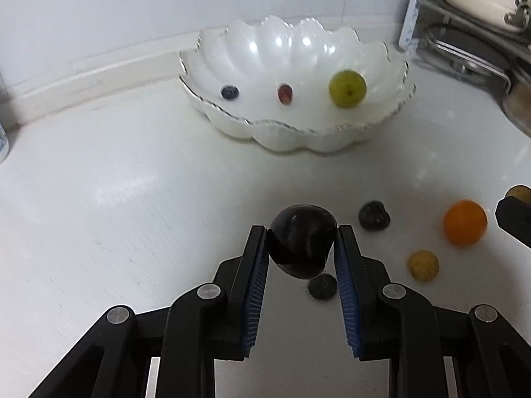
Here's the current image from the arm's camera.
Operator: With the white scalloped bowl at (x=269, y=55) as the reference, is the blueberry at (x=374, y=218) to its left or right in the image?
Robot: Right
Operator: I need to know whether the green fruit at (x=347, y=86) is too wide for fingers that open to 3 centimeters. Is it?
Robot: Yes
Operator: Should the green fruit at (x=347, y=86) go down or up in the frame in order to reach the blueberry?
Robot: Down
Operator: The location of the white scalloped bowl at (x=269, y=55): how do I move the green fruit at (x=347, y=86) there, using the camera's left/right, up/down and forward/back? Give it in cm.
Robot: Left 10.5 centimeters; up 6.8 centimeters; forward 8.1 centimeters
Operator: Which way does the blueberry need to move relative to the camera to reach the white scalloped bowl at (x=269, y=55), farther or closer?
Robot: Farther
